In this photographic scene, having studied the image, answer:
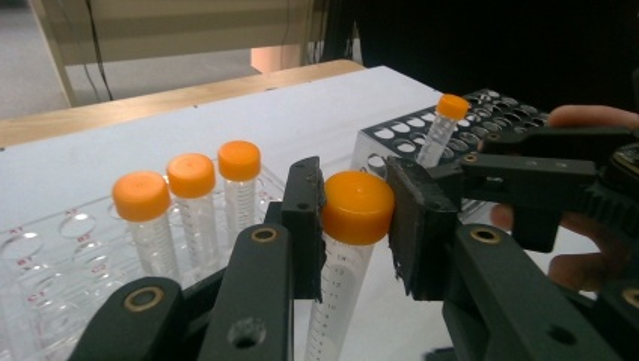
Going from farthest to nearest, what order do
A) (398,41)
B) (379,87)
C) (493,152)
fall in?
(398,41) > (379,87) > (493,152)

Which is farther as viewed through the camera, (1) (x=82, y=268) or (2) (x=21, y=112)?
(2) (x=21, y=112)

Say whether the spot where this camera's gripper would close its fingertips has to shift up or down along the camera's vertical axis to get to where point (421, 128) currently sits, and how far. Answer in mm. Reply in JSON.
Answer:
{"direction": "up", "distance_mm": 57}

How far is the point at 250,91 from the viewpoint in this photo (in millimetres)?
543

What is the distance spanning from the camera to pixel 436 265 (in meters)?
0.08

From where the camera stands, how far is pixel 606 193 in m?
0.12

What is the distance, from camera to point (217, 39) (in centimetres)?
154.4

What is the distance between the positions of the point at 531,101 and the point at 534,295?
114.5 cm

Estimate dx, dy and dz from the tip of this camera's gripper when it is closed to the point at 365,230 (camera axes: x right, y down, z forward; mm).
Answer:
(3, 7, -22)

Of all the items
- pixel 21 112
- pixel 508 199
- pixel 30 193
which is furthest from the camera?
pixel 21 112

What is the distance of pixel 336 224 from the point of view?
9.3 centimetres

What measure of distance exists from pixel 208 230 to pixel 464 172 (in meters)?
0.13

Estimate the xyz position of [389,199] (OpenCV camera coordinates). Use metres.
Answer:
(0.021, 0.006, 0.098)

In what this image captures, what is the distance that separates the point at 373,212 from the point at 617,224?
99 mm

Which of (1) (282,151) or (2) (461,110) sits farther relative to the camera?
(1) (282,151)

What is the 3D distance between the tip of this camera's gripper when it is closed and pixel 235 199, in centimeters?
7.8

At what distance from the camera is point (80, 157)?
1.072 feet

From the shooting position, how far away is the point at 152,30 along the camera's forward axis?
1.36m

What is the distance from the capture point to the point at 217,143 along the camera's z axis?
0.38 metres

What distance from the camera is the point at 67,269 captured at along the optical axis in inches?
6.15

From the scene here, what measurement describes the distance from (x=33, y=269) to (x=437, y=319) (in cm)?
24.5

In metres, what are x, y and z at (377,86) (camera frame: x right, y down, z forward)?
(0.102, -0.165, 0.572)

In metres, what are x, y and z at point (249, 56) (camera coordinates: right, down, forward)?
(-0.532, -0.947, 2.486)

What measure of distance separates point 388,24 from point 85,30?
3.878 feet

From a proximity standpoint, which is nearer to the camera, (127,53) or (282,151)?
(282,151)

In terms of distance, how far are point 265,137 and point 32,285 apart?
279 millimetres

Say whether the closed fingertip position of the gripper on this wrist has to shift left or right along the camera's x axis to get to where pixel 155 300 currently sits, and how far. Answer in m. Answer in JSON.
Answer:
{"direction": "left", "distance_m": 0.038}
